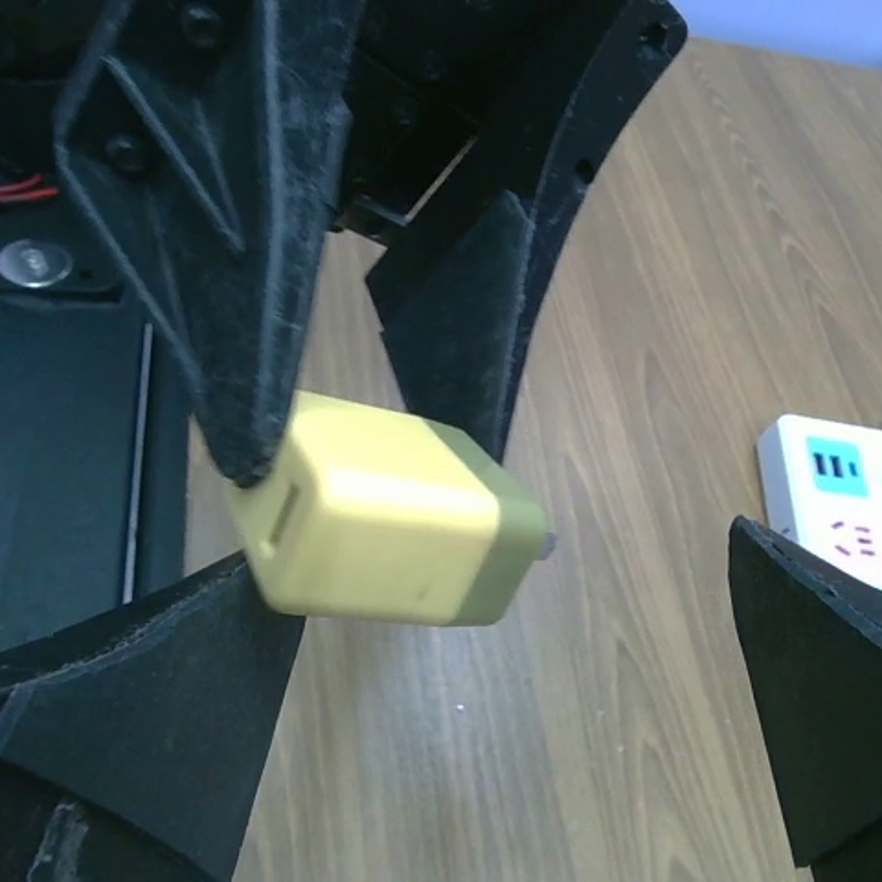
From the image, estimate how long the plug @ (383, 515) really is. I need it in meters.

Approx. 0.057 metres

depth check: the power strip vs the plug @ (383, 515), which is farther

The power strip

